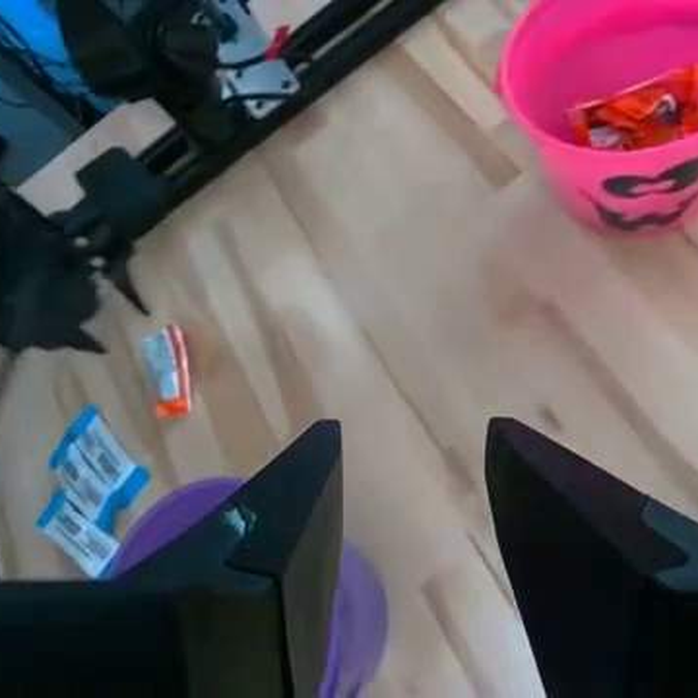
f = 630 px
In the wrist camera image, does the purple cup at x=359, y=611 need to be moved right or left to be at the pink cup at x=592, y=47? right
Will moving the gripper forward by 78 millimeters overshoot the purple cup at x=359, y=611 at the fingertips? no
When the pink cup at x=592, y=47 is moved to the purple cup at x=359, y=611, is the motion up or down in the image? down
